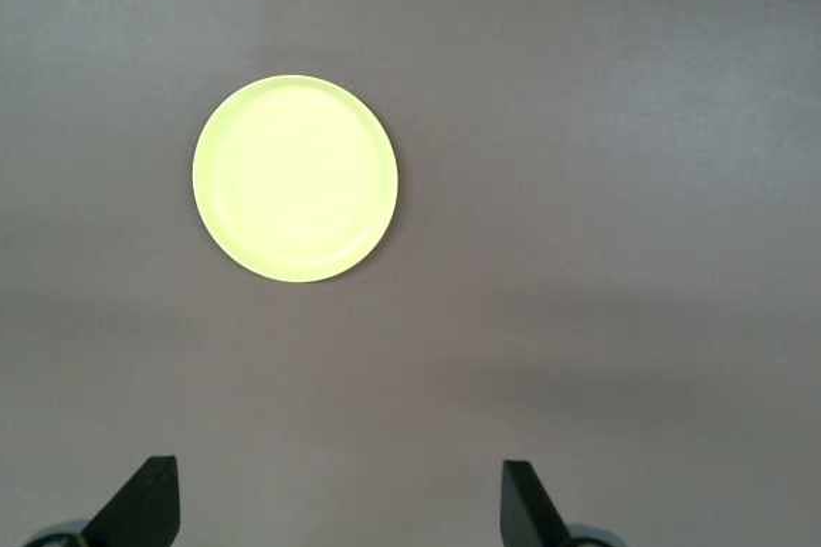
Q1. If the gripper moves 19cm in the direction it points, is it still short of the yellow plate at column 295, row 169, or not? (yes/no)
A1. yes

Q2. alignment move for the yellow plate? I need it in cm.
A2. left: 6.6cm, then up: 11.6cm

